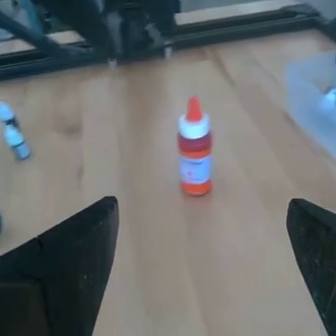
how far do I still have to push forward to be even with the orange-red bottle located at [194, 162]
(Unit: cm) ~21.7 cm
